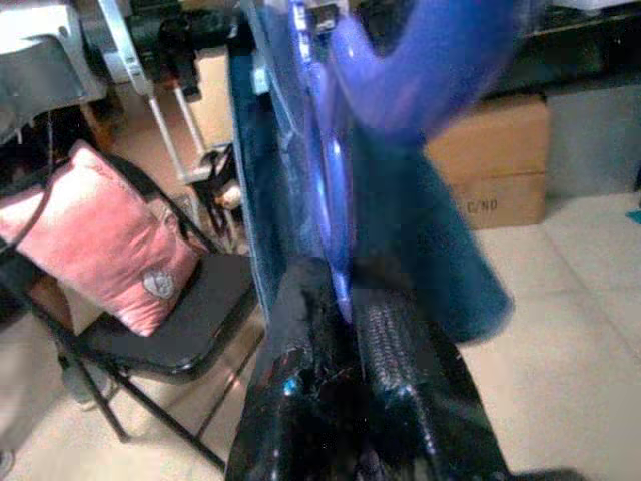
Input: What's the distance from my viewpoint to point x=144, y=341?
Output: 0.836 meters.
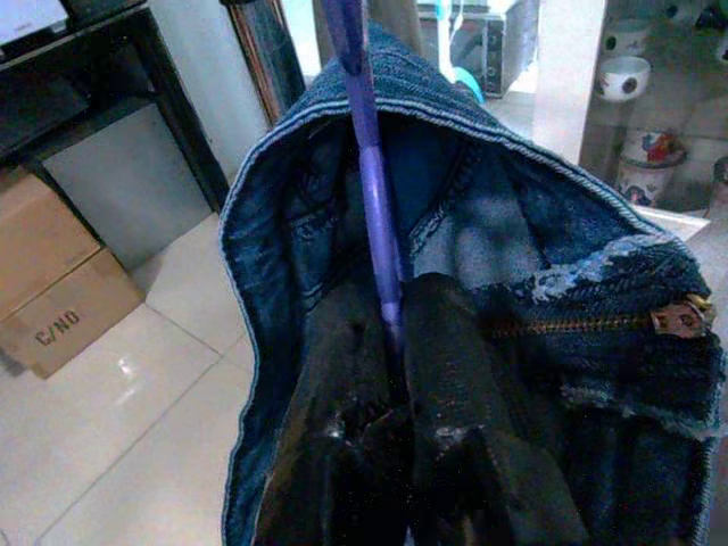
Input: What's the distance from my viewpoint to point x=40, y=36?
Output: 0.881 meters.
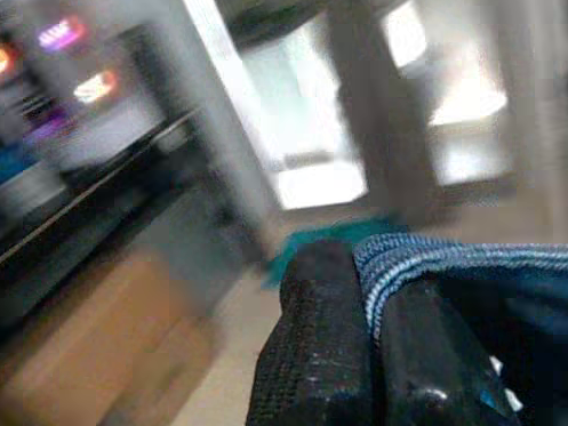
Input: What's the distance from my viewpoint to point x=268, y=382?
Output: 0.061 meters.
